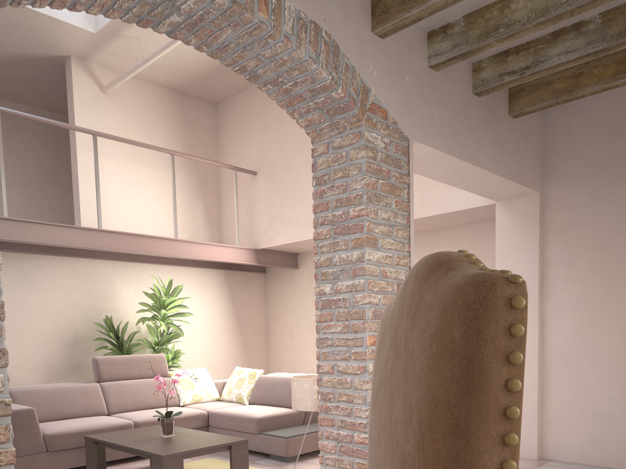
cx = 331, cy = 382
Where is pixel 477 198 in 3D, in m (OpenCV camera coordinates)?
(1.32, -1.67, 5.02)

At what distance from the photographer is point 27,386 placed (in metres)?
5.06

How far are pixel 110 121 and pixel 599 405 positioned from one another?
6082 millimetres

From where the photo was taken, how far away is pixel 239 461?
4.06m

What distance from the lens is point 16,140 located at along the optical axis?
731 centimetres

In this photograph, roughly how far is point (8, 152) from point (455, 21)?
6460 mm

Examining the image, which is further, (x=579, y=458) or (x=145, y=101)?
(x=145, y=101)

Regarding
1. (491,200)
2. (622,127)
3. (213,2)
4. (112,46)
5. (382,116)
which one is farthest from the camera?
(112,46)

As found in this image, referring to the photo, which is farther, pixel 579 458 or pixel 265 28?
pixel 579 458

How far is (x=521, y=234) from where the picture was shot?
469 centimetres

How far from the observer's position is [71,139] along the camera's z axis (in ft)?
20.6

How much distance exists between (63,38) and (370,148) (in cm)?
472

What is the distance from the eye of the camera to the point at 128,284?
6620 mm

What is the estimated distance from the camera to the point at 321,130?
3.10 meters

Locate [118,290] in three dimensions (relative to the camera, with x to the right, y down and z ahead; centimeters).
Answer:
(-252, -109, 653)

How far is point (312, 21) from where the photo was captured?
8.64ft

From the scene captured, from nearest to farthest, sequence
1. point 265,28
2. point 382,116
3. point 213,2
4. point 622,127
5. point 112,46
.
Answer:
point 213,2, point 265,28, point 382,116, point 622,127, point 112,46

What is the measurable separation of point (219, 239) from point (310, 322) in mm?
1708

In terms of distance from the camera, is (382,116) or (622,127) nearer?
(382,116)

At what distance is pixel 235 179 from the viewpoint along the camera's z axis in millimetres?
6832

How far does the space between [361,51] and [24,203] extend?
6252 millimetres

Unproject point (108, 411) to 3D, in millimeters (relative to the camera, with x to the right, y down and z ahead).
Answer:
(-2158, 279, 5356)

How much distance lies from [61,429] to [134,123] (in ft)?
13.5
